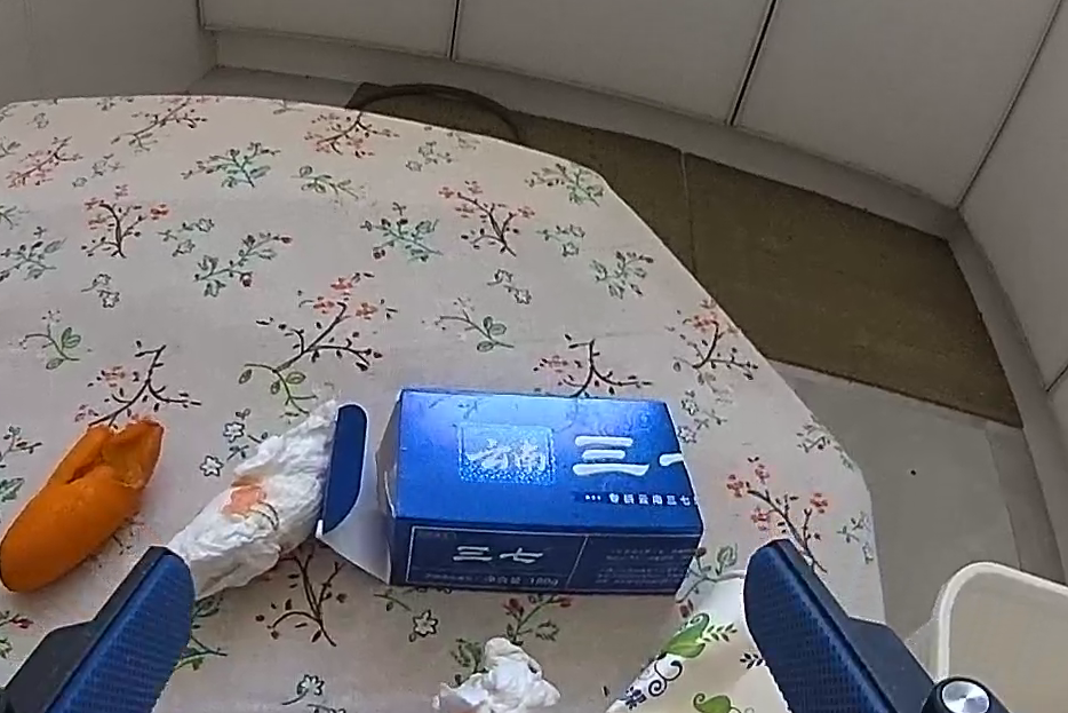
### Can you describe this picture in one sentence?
An open blue box with Chinese writing, an orange peel and some crumpled white tissues lie on a floral cloth, with two blue gripper fingers in the foreground.

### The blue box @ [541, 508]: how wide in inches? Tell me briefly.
roughly 2.8 inches

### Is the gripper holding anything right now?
No, it looks open and empty.

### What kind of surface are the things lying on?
They are on a pale cloth printed with small branches, leaves and flowers.

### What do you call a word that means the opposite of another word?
An antonym

